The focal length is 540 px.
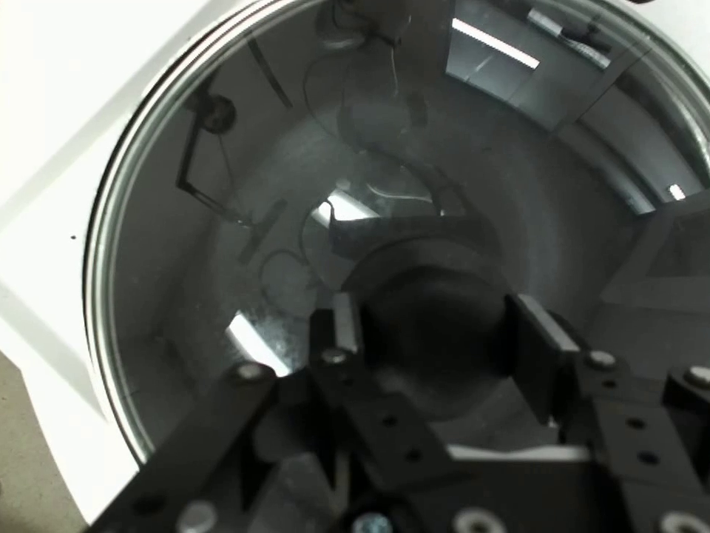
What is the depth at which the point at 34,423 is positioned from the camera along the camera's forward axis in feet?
3.380

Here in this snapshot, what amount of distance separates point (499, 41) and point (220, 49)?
10.2cm

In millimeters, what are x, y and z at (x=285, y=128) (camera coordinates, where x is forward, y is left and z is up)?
(216, 28, 55)

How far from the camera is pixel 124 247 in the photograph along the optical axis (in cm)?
21.1

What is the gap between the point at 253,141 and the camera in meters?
0.216

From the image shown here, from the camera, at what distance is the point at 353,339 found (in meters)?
0.136

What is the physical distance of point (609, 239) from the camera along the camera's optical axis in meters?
0.213

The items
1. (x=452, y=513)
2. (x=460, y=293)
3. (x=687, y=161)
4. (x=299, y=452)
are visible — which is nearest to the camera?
(x=452, y=513)

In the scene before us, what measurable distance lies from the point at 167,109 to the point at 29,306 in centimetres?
17.7

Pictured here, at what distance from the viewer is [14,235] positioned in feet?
0.991

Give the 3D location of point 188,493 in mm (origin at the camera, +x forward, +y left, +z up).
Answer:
(84, 26, -35)

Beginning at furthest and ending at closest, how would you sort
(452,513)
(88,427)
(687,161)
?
(88,427)
(687,161)
(452,513)

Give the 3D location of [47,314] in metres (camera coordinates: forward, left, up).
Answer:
(0.311, 0.181, -0.028)

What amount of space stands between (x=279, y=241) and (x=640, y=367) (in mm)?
146

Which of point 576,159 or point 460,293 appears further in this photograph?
point 576,159

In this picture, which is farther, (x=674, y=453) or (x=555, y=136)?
(x=555, y=136)

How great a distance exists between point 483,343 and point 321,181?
0.329 ft

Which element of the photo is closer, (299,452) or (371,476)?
(371,476)

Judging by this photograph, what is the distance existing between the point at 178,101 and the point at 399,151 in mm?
88

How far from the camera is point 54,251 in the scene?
307 mm

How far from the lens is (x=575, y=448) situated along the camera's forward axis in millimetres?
104

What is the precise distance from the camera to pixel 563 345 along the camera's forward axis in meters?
0.136

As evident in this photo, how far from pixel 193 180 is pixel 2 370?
1.037 m
